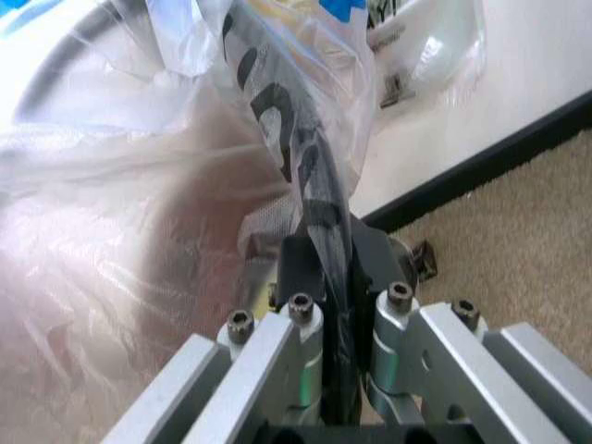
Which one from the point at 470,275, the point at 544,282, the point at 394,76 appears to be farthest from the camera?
the point at 470,275

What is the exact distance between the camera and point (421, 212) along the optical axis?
0.52 metres

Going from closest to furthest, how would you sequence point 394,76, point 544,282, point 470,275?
point 394,76, point 544,282, point 470,275

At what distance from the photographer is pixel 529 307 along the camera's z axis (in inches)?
14.69

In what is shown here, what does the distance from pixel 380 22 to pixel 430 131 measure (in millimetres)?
179

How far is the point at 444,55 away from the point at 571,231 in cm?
25.8

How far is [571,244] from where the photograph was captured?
1.231 ft

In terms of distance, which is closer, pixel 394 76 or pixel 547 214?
pixel 394 76

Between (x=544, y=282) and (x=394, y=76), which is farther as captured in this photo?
(x=544, y=282)

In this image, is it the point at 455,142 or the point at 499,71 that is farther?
the point at 455,142

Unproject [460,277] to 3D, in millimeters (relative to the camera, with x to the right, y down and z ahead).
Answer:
(245, 59, 439)

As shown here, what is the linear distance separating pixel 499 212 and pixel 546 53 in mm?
165

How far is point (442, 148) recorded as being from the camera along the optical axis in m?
0.44

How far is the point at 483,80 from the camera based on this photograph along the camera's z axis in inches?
14.86

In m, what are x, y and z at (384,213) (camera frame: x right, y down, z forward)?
(0.159, -0.015, 0.524)

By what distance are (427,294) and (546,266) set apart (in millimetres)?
147

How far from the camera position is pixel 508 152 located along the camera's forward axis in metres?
0.44

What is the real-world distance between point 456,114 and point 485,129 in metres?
0.05

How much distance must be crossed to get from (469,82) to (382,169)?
17.0 centimetres

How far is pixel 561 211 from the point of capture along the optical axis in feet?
1.30

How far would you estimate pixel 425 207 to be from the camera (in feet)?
1.67

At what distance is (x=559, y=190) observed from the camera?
1.339 ft

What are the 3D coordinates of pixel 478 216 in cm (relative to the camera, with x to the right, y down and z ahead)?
(28.5, -0.9, 45.9)
